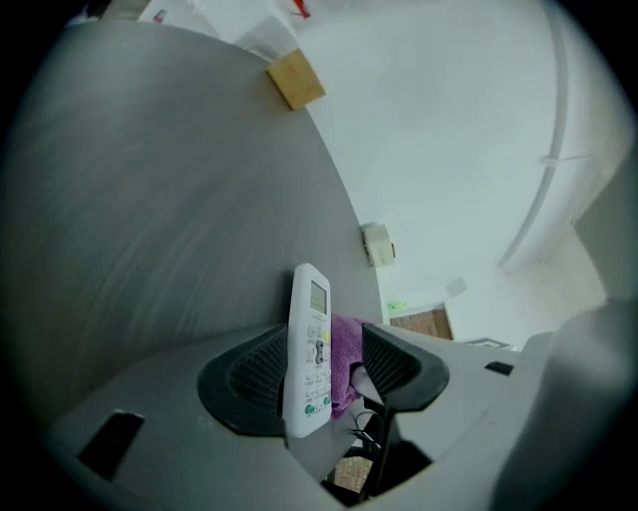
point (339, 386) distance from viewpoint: 98 mm.
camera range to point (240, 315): 78 mm.
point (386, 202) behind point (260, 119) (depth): 539 mm.
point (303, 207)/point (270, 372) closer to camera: Point (270, 372).
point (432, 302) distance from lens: 1405 mm.
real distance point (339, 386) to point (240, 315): 96 mm.
